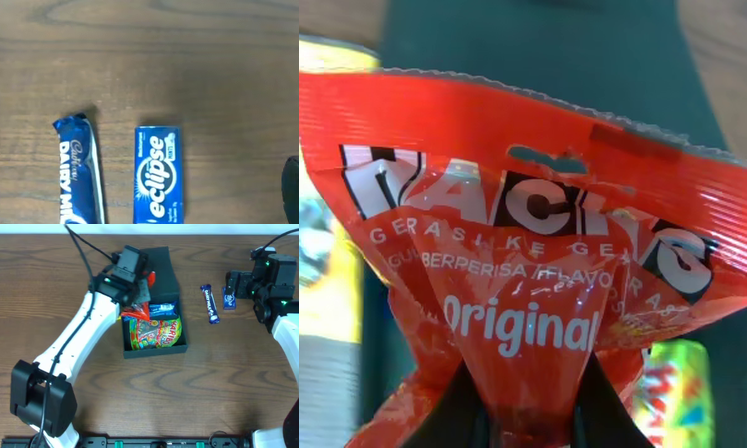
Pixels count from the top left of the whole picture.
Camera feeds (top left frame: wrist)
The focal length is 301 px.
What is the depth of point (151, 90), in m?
0.294
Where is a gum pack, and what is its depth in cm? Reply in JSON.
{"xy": [159, 176], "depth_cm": 24.0}
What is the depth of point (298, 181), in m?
0.084
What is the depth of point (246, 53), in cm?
30.1
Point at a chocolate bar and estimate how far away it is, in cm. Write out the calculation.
Position in the image: (77, 184)
Edge pixels: (59, 178), (101, 175)
Size in pixels = √((101 − 59)² + (178 − 175)²) = 42 px
True size ≈ 3.7 cm
Distance = focal length × true size ÷ size in pixels = 301 × 3.7 ÷ 42 = 26.5 cm
